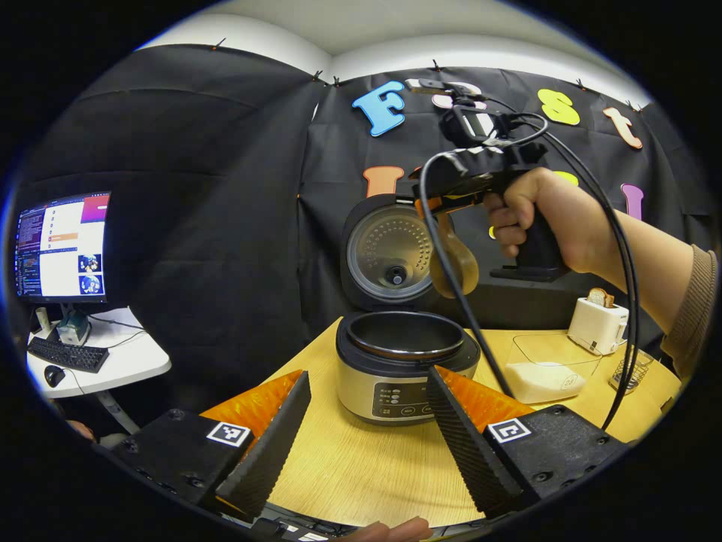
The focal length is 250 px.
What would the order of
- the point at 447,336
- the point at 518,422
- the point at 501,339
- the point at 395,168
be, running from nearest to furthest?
the point at 518,422, the point at 447,336, the point at 501,339, the point at 395,168

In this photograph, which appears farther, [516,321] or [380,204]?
[516,321]

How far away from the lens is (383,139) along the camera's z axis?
31.39 inches

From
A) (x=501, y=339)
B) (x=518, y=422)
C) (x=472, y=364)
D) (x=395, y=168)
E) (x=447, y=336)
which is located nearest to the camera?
(x=518, y=422)

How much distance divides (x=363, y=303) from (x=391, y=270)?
86 millimetres

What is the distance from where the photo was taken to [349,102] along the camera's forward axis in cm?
84.5

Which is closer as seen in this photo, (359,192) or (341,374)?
(341,374)

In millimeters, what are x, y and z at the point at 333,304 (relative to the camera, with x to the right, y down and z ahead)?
(-105, 144, 896)

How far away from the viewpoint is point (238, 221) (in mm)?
733

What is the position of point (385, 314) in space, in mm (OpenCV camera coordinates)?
(42, 86, 410)

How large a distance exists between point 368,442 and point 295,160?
102.6 cm

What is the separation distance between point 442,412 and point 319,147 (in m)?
1.044

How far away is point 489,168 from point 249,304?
84.1cm

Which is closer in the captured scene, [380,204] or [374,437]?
[374,437]

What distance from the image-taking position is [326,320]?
0.910 metres

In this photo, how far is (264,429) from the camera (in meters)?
0.074

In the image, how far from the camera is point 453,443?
0.258 ft

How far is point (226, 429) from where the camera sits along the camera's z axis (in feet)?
0.202

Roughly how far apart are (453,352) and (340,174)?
80.8cm

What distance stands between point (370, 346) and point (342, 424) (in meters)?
0.152

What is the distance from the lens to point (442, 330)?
0.346 meters

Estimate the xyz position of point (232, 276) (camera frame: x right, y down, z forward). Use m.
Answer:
(-0.442, 0.021, 0.738)

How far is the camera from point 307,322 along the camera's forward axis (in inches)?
36.67
